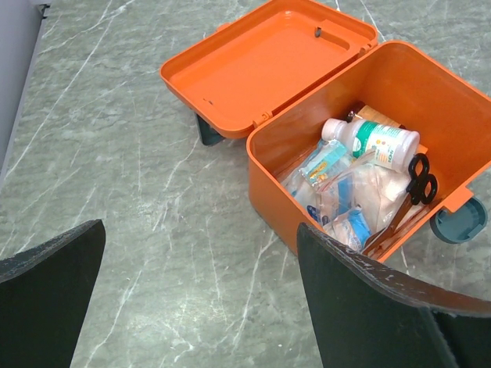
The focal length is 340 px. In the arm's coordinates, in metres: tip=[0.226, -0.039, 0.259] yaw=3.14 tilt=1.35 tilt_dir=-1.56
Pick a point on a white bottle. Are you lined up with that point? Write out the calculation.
White bottle: at (364, 136)
Where the gripper would land, going straight down: (217, 305)
Error right in the image ≈ 0.164 m
Error up in the image ≈ 0.166 m
Image right, in the arm's axes = (cos(yaw), sin(yaw)) = (cos(3.14), sin(3.14)) = (-1.000, 0.002)
Image up, in the arm's axes = (-sin(yaw), cos(yaw)) = (-0.002, -1.000)
Move = error right × image right + error up × image up = 0.164 × (-1.000, 0.002) + 0.166 × (-0.002, -1.000) = (-0.164, -0.166) m
Target = tip + move = (0.226, -0.039) + (-0.164, -0.166) = (0.062, -0.205) m
Distance to move = √((-0.164)² + (-0.166)²) = 0.233 m
Lined up (within 0.02 m)? 0.233 ≥ 0.02, so no
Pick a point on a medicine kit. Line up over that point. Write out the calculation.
Medicine kit: at (281, 73)
Where the gripper would land, going straight down: (217, 305)
Error right in the image ≈ 0.078 m
Error up in the image ≈ 0.242 m
Image right, in the arm's axes = (cos(yaw), sin(yaw)) = (cos(3.14), sin(3.14)) = (-1.000, 0.002)
Image up, in the arm's axes = (-sin(yaw), cos(yaw)) = (-0.002, -1.000)
Move = error right × image right + error up × image up = 0.078 × (-1.000, 0.002) + 0.242 × (-0.002, -1.000) = (-0.078, -0.242) m
Target = tip + move = (0.226, -0.039) + (-0.078, -0.242) = (0.148, -0.281) m
Distance to move = √((-0.078)² + (-0.242)²) = 0.254 m
Lined up before the move (within 0.02 m)? 0.254 ≥ 0.02, so no
